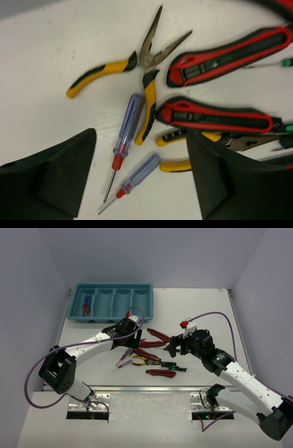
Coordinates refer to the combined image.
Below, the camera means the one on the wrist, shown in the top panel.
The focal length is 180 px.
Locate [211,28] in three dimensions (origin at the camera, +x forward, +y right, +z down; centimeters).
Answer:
(20.3, 7.4, -9.6)

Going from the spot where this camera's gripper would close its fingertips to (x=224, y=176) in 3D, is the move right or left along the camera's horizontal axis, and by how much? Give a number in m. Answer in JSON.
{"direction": "right", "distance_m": 0.040}

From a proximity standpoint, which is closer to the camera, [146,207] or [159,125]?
[159,125]

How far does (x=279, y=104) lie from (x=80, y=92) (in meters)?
0.254

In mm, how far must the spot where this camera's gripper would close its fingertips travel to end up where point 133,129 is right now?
73

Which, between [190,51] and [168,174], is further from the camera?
[168,174]

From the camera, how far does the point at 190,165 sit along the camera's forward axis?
0.766 feet

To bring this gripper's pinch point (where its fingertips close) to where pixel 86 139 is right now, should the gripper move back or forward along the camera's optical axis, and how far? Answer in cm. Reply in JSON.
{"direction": "back", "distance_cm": 2.0}

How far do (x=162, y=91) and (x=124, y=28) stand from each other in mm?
84

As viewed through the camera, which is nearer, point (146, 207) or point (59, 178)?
point (59, 178)

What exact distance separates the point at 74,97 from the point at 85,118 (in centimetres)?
3.0

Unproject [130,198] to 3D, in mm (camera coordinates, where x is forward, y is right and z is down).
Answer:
(259, -26, 126)

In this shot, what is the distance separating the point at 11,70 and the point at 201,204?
24.3 centimetres

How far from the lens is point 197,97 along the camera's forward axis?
22.4 centimetres

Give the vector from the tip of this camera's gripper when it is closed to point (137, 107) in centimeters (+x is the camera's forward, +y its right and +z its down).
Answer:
(6.2, -0.7, -2.2)

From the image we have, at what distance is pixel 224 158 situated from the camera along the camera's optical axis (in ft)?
0.272

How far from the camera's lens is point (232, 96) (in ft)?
0.737

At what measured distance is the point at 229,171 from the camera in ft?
0.240

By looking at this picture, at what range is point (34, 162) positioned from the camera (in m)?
0.078

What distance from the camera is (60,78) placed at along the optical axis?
21.3cm

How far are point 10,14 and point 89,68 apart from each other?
3.90 inches

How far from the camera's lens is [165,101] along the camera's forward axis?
0.223 metres

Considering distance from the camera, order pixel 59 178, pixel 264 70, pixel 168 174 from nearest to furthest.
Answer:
pixel 59 178, pixel 264 70, pixel 168 174

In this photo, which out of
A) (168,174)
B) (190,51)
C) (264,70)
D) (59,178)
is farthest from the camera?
(168,174)

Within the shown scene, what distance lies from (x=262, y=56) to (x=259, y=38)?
2.1 cm

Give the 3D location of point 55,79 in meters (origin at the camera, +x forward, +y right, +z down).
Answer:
(0.213, -0.111, -0.040)

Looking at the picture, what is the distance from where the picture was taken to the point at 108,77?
8.43 inches
